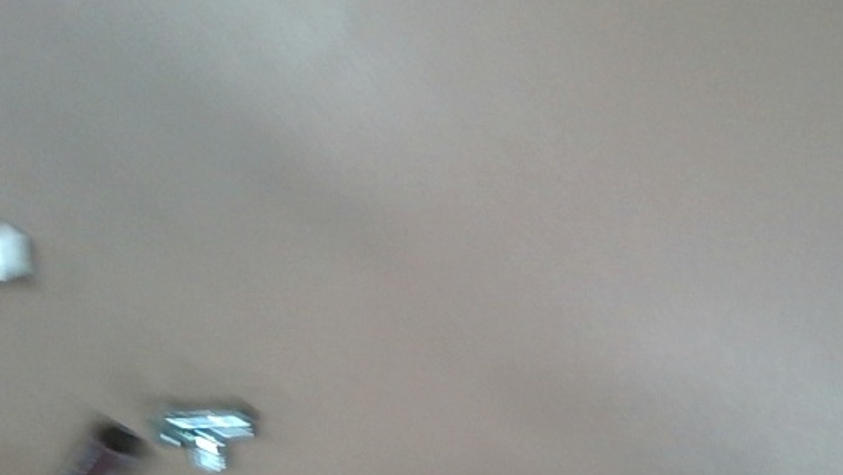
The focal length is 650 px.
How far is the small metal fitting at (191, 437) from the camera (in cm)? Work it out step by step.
True size: about 5.5 cm
Edge pixels: (157, 437), (244, 439)
Size in the image = sqrt((244 - 157)^2 + (439 - 437)^2) = 87 px
Depth = focal length * true size / size in the image = 650 * 5.5 / 87 = 41.1 cm
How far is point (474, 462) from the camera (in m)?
0.421
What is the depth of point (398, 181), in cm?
39.9
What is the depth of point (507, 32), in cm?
38.9
